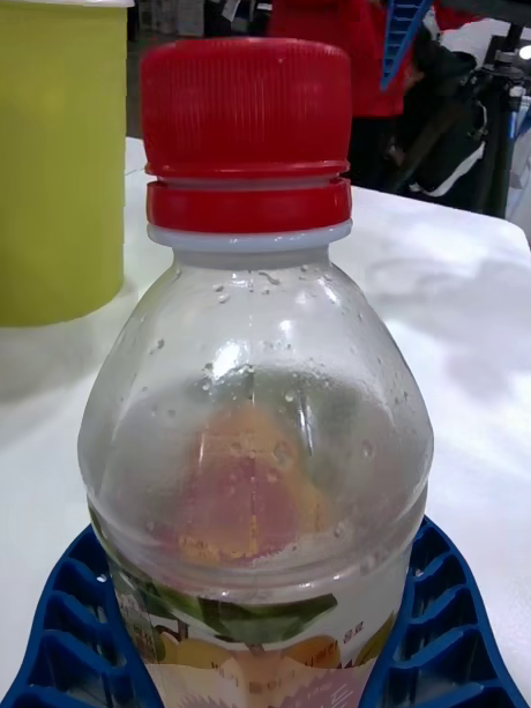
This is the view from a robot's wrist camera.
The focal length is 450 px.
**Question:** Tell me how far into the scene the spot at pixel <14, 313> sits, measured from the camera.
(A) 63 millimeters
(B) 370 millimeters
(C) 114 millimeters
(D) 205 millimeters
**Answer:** B

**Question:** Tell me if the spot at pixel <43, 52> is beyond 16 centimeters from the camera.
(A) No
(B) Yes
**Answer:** B

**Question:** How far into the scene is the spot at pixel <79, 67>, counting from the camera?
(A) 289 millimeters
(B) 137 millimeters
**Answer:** A

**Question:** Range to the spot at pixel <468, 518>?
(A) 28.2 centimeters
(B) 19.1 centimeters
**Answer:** A

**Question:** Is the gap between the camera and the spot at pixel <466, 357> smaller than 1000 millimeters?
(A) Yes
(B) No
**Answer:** A

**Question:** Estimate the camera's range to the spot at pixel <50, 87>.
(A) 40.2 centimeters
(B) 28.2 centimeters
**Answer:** B

